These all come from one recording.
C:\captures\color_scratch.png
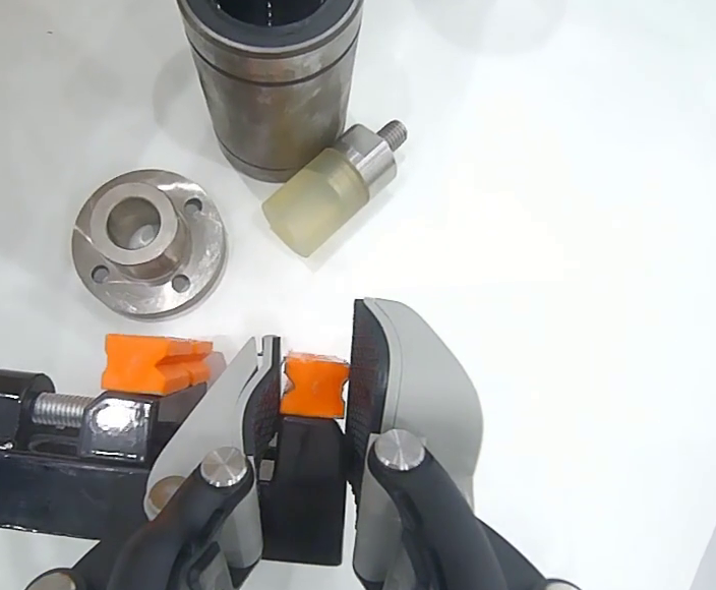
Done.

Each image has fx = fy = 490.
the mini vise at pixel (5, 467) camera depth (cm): 10
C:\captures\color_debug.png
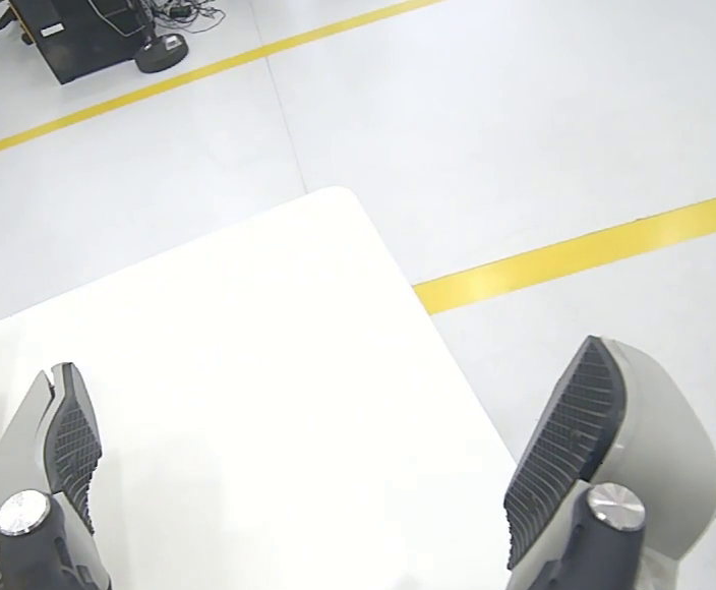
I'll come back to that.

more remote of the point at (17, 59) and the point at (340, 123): point at (17, 59)
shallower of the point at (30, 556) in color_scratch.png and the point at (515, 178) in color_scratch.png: point at (30, 556) in color_scratch.png
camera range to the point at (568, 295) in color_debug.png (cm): 113
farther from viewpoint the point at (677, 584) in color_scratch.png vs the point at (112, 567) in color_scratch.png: point at (677, 584) in color_scratch.png
